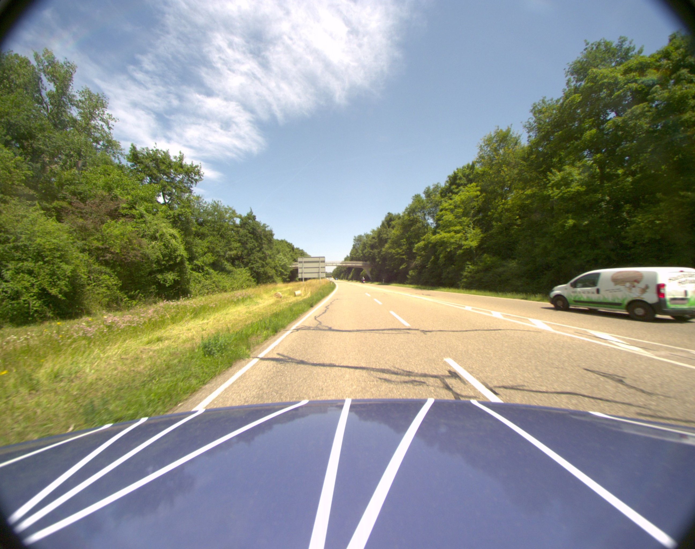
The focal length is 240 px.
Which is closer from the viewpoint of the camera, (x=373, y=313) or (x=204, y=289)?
(x=373, y=313)

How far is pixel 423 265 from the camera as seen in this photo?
4211 cm

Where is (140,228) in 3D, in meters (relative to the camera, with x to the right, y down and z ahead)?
(-14.97, -3.50, 17.49)

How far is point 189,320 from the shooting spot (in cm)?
871

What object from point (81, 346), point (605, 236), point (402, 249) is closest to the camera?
point (81, 346)

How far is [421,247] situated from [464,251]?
49.3ft

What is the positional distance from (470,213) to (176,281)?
30.1m

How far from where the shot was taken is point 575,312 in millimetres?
10039

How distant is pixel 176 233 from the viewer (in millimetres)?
19493

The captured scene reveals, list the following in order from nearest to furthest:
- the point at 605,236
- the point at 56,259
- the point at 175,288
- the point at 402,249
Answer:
the point at 56,259 → the point at 605,236 → the point at 175,288 → the point at 402,249

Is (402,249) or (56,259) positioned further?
(402,249)

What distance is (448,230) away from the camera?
26.8m

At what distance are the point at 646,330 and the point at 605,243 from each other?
11389 mm

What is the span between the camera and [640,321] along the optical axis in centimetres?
815

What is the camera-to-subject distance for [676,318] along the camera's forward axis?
22.3 ft

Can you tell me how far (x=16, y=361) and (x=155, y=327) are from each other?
2.99 m

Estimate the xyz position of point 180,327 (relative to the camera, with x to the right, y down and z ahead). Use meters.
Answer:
(-5.88, 1.76, 8.52)

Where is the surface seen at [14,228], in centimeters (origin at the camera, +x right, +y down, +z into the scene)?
(-1331, -193, 970)

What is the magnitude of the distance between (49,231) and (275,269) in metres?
45.9

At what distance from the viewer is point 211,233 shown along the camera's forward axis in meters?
34.1

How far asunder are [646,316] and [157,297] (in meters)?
25.6

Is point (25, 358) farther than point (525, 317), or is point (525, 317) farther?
point (525, 317)

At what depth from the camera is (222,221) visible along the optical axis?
42.6 m
